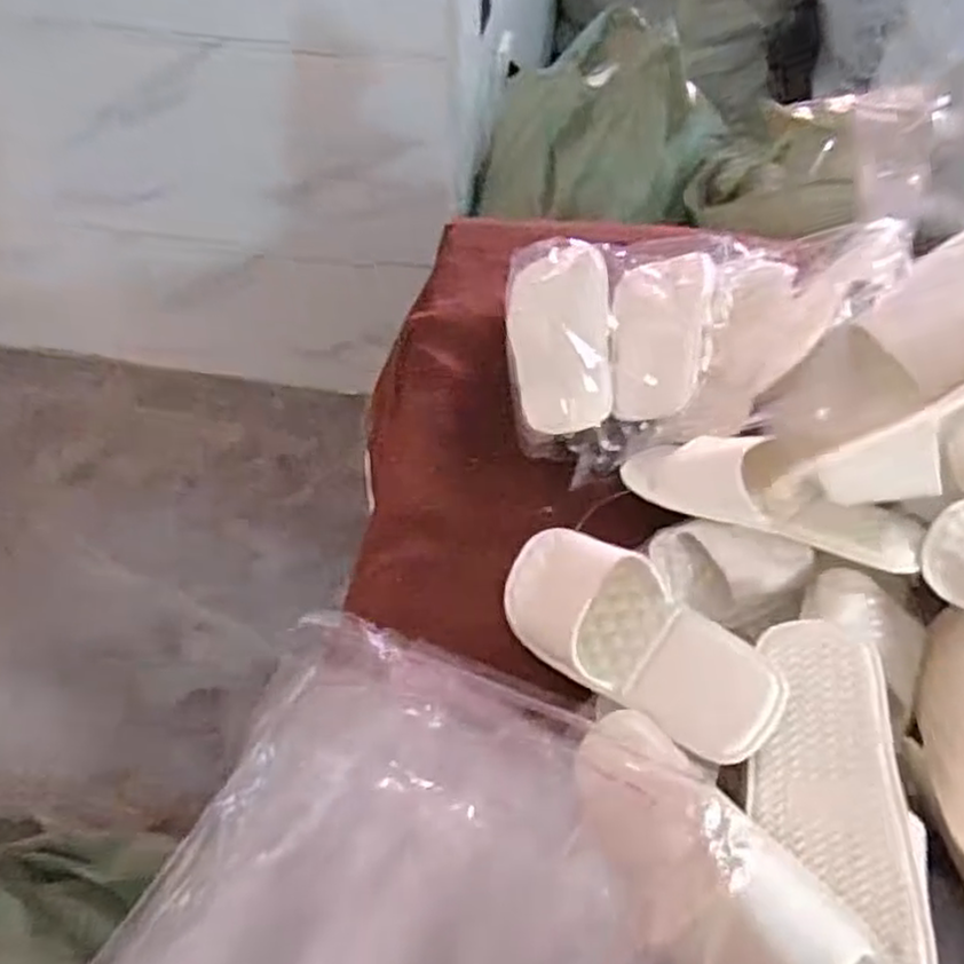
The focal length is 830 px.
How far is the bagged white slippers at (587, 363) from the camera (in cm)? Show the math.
Edges: (574, 239), (574, 488)
True span across the line of sight ~ 24.9 cm
Span in the image = 488 - 239 = 249 px
Depth = focal length * true span / span in the image = 830 * 24.9 / 249 = 83.0 cm
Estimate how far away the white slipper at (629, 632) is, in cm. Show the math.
Edges: (514, 560), (778, 722)
True span across the line of sight ~ 23.9 cm
Span in the image = sqrt((778 - 514)**2 + (722 - 560)**2) = 310 px
Depth = focal length * true span / span in the image = 830 * 23.9 / 310 = 64.0 cm
